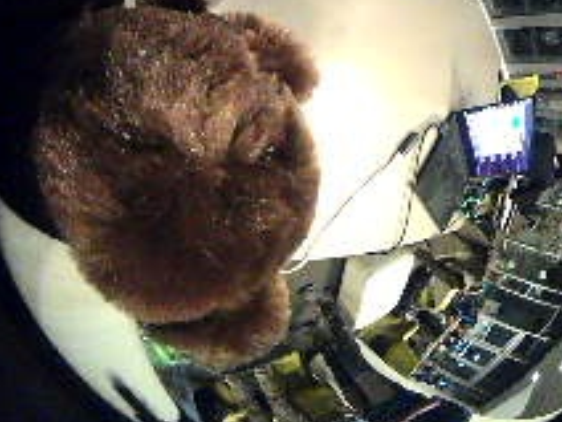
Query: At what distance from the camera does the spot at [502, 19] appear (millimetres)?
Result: Along the camera's viewing axis, the spot at [502, 19] is 509 millimetres out.
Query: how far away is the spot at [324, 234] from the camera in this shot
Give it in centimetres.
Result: Looking through the camera, the spot at [324, 234] is about 35.2 centimetres away.
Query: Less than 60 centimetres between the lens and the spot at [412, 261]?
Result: no
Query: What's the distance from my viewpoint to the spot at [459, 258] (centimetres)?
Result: Seen from the camera, the spot at [459, 258] lies at a depth of 110.7 centimetres.
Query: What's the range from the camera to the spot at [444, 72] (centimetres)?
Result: The spot at [444, 72] lies at roughly 29.0 centimetres from the camera.
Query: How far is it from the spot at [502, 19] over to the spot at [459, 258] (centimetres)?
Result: As the crow flies, the spot at [502, 19] to the spot at [459, 258] is 265.7 centimetres.
